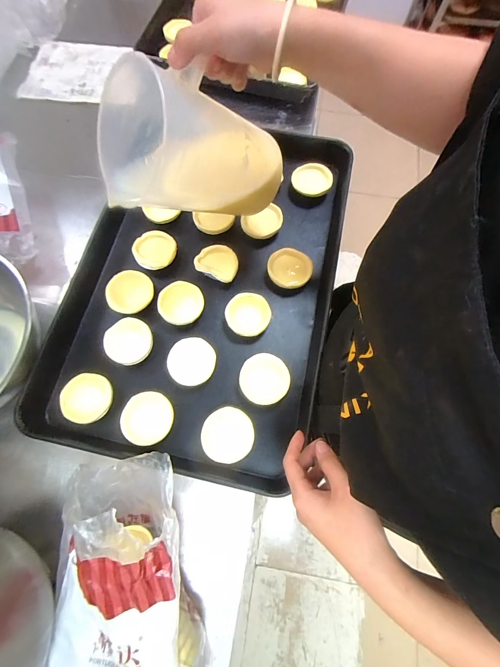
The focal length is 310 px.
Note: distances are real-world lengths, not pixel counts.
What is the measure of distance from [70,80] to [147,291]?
0.584m

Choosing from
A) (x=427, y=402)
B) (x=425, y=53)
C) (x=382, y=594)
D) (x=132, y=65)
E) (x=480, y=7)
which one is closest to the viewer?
(x=427, y=402)

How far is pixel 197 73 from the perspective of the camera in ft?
1.000

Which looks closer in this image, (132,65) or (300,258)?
(132,65)

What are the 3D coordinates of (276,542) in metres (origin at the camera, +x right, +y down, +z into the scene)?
(0.105, 0.830, 1.211)

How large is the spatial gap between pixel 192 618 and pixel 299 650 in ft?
3.429

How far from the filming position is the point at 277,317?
0.497 m

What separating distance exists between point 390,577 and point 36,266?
2.063 feet

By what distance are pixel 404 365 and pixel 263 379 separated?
0.292 meters

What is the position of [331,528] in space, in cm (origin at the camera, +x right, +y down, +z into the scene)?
(6.9, 16.5, 25.9)

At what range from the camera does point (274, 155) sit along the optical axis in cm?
40.0

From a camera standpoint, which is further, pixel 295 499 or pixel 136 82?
pixel 136 82

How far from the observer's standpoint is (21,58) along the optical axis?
0.600m

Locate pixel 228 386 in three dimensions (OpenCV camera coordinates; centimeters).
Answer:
(-3.3, 8.2, 47.1)

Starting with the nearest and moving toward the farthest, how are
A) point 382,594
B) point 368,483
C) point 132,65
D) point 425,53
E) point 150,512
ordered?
point 368,483 < point 382,594 < point 425,53 < point 132,65 < point 150,512

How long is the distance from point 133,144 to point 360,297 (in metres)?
0.349

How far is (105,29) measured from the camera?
0.814 metres

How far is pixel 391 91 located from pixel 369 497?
358 millimetres

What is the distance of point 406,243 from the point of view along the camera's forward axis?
0.180 meters

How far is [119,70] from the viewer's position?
313 mm

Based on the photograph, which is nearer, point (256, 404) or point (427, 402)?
point (427, 402)

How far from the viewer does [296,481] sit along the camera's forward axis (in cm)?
29.2

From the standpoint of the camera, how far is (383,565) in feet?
0.767
